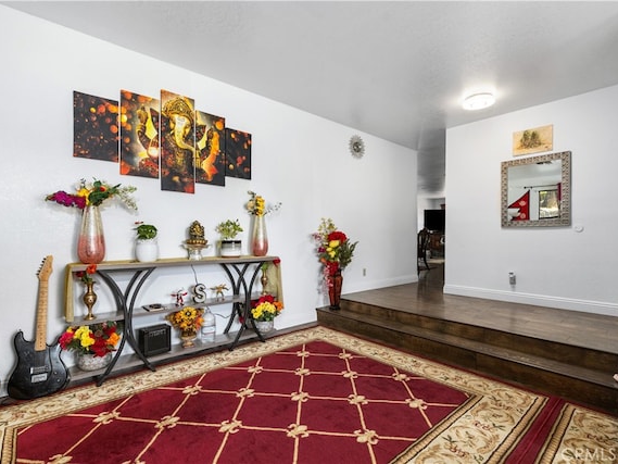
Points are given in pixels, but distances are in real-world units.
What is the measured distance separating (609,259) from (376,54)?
130 inches

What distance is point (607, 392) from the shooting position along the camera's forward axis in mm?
2094

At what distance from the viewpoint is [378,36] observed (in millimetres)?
2542

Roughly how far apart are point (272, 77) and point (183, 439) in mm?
3145

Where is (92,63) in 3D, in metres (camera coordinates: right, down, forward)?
(-1.78, -1.39, 2.60)

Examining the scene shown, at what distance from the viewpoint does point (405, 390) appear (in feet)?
7.69

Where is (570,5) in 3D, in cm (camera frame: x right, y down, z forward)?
(180, -156, 218)

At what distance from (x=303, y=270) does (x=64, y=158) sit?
8.94 feet

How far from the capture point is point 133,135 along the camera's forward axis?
2801 millimetres

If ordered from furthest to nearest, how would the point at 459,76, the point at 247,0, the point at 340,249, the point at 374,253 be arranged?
1. the point at 374,253
2. the point at 340,249
3. the point at 459,76
4. the point at 247,0

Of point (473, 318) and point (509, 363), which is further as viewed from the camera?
point (473, 318)

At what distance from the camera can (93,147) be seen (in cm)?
260

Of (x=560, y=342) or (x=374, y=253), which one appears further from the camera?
(x=374, y=253)

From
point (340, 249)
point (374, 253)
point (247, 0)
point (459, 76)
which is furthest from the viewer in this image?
point (374, 253)

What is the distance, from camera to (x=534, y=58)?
2832 mm

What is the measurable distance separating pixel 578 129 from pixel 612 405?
2.98 m

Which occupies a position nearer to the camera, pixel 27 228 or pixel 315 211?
pixel 27 228

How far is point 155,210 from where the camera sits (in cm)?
294

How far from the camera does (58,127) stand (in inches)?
96.8

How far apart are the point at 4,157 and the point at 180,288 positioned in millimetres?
1645

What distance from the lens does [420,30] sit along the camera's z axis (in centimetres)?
246

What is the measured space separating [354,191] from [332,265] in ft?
4.50

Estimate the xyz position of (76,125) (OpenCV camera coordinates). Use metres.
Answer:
(-1.86, -0.85, 2.52)
